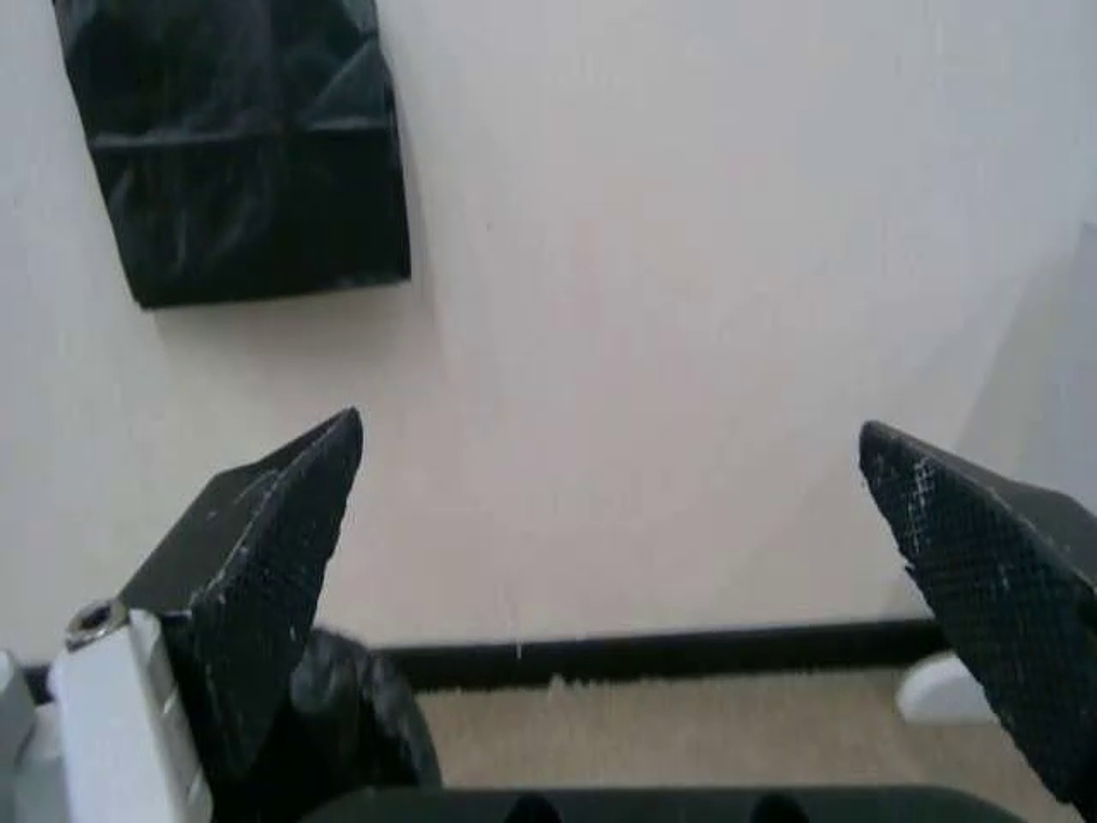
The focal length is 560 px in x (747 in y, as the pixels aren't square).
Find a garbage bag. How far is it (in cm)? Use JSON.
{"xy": [237, 119], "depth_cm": 51.4}
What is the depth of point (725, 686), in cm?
70.0
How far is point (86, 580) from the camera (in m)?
0.700
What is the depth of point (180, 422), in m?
0.641
